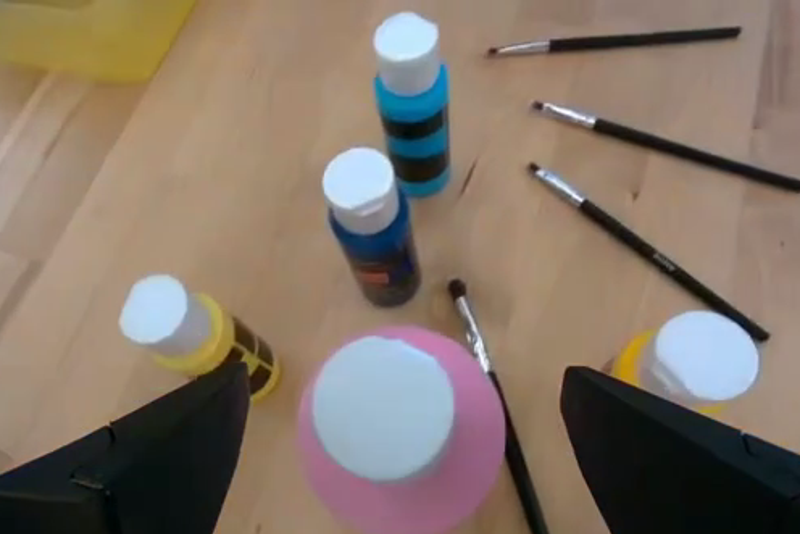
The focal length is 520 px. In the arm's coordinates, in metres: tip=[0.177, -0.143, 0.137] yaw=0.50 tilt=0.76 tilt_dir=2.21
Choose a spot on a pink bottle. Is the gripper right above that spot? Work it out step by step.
Pink bottle: pixel (397, 428)
Spot straight below the gripper: (403, 386)
Error right in the picture ≈ -0.001 m
Error up in the picture ≈ -0.010 m
Picture right, in the arm's axes = (cos(yaw), sin(yaw)) = (cos(0.50), sin(0.50)) = (0.878, 0.479)
Picture up, in the arm's axes = (-sin(yaw), cos(yaw)) = (-0.479, 0.878)
Move = error right * picture right + error up * picture up = -0.001 * (0.878, 0.479) + (-0.010) * (-0.479, 0.878) = (0.004, -0.009) m
Goal = tip + move = (0.177, -0.143) + (0.004, -0.009) = (0.181, -0.152) m
Distance to move = sqrt(0.004^2 + (-0.009)^2) = 0.010 m
Lined up (within 0.02 m)? 0.010 < 0.02, so yes
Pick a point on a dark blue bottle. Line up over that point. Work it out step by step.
Dark blue bottle: pixel (370, 226)
Spot straight below the gripper: (403, 386)
Error right in the picture ≈ -0.014 m
Error up in the picture ≈ 0.078 m
Picture right, in the arm's axes = (cos(yaw), sin(yaw)) = (cos(0.50), sin(0.50)) = (0.878, 0.479)
Picture up, in the arm's axes = (-sin(yaw), cos(yaw)) = (-0.479, 0.878)
Move = error right * picture right + error up * picture up = -0.014 * (0.878, 0.479) + 0.078 * (-0.479, 0.878) = (-0.050, 0.062) m
Goal = tip + move = (0.177, -0.143) + (-0.050, 0.062) = (0.127, -0.081) m
Distance to move = sqrt((-0.050)^2 + 0.062^2) = 0.080 m
Lined up to begin with (within 0.02 m)? 0.080 >= 0.02, so no
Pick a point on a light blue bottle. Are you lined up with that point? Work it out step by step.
Light blue bottle: pixel (410, 99)
Spot straight below the gripper: (403, 386)
Error right in the picture ≈ 0.004 m
Error up in the picture ≈ 0.143 m
Picture right, in the arm's axes = (cos(yaw), sin(yaw)) = (cos(0.50), sin(0.50)) = (0.878, 0.479)
Picture up, in the arm's axes = (-sin(yaw), cos(yaw)) = (-0.479, 0.878)
Move = error right * picture right + error up * picture up = 0.004 * (0.878, 0.479) + 0.143 * (-0.479, 0.878) = (-0.065, 0.127) m
Goal = tip + move = (0.177, -0.143) + (-0.065, 0.127) = (0.112, -0.016) m
Distance to move = sqrt((-0.065)^2 + 0.127^2) = 0.143 m
Lined up (within 0.02 m)? 0.143 >= 0.02, so no
